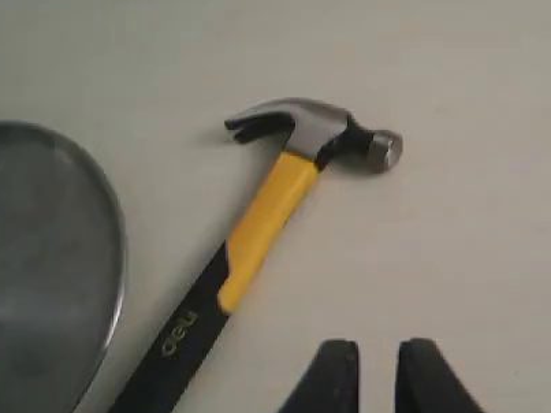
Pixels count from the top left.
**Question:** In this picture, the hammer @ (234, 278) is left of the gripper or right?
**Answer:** Left

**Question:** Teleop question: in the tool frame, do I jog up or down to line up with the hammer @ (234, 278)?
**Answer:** Down

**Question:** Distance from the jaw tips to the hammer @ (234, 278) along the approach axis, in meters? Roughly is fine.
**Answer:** 0.24 meters

